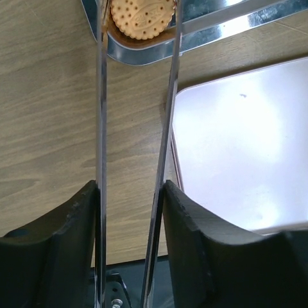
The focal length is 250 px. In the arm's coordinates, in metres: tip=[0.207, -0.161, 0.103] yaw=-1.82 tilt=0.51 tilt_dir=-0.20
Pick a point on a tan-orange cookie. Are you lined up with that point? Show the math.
Tan-orange cookie: pixel (142, 18)
Going straight down, the gripper lands at: (134, 138)
Offset right in the picture ≈ 0.008 m
Offset up in the picture ≈ 0.099 m
Picture right, in the arm's axes = (cos(yaw), sin(yaw)) = (cos(-1.82), sin(-1.82)) = (-0.247, -0.969)
Picture up, in the arm's axes = (-sin(yaw), cos(yaw)) = (0.969, -0.247)
Move = offset right · picture right + offset up · picture up = 0.008 · (-0.247, -0.969) + 0.099 · (0.969, -0.247) = (0.094, -0.032) m
Goal = tip + move = (0.207, -0.161) + (0.094, -0.032) = (0.301, -0.193) m
Length of the move = √(0.094² + (-0.032)²) = 0.099 m
Lined up (within 0.02 m)? 0.099 ≥ 0.02, so no
